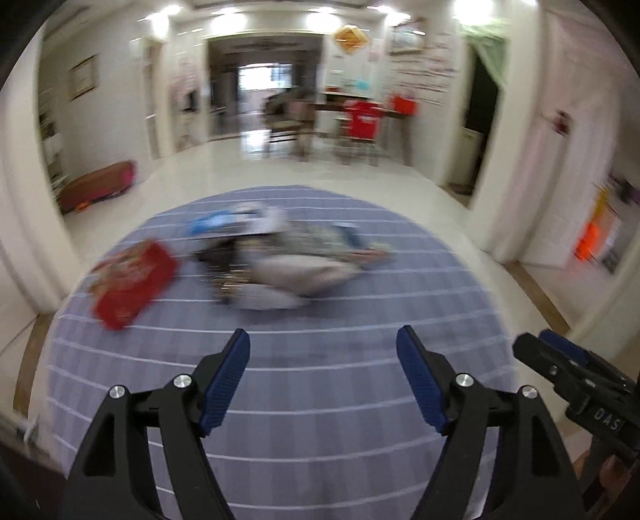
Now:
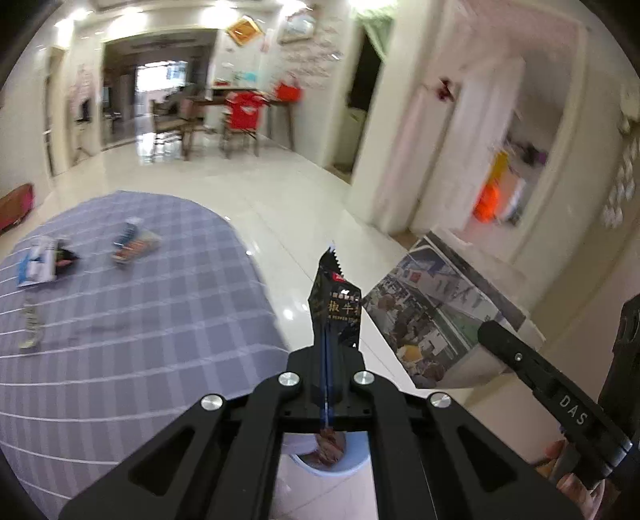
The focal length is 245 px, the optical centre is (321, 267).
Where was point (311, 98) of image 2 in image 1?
[427, 113]
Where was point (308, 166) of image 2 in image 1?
[424, 182]
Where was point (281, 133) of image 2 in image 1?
[395, 145]
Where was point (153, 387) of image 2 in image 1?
hidden
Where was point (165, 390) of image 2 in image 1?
hidden
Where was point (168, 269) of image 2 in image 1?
[430, 296]
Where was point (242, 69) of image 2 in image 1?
[352, 77]
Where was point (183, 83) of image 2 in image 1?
[289, 85]
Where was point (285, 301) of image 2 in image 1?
hidden
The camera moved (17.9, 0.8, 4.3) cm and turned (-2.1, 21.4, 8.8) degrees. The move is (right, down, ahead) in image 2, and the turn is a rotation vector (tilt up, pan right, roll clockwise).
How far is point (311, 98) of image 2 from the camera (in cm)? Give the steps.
Same point in image 1: (427, 113)
Lens distortion: too large to triangulate
Estimated depth ~ 243.5 cm
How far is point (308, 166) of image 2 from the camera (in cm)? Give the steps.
Same point in image 1: (424, 182)
Lens distortion: too large to triangulate
Estimated depth ~ 264.5 cm
